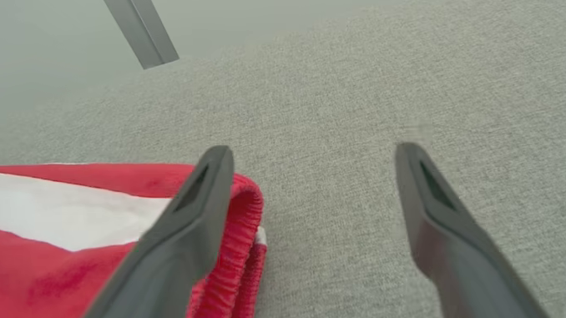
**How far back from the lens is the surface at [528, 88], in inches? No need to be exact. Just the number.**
9

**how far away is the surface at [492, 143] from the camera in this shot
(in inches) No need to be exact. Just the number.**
8

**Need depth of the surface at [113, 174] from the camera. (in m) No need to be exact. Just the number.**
0.25

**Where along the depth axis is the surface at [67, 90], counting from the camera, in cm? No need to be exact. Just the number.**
78

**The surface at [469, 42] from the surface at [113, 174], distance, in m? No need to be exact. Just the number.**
0.26

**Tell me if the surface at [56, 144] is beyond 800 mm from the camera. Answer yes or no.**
No.

